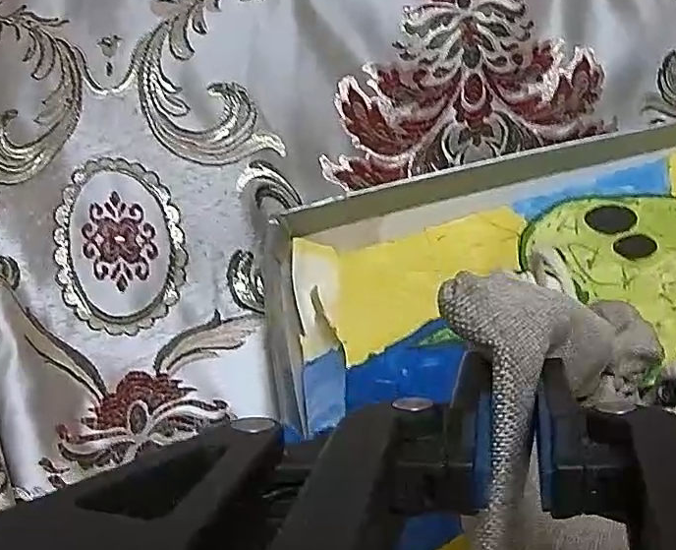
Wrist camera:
### Which is closer to where the photo was taken from, the grey woven cloth at pixel 506,310 or the point at 471,480? Answer in JSON.
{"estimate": "point at 471,480"}

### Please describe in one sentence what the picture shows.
A black gripper holds a grey woven cloth over a shallow tray with a brightly painted interior, which rests on a silvery fabric with ornate red and gold patterns.

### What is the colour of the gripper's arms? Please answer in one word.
Black

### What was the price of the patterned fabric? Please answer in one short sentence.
The price cannot be determined from the photo.

### 0.6 m: is the shallow silver-rimmed tray at pixel 285,310 farther than that from the camera? Answer in JSON.
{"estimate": false}

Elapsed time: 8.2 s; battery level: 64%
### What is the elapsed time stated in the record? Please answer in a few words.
8.2 s

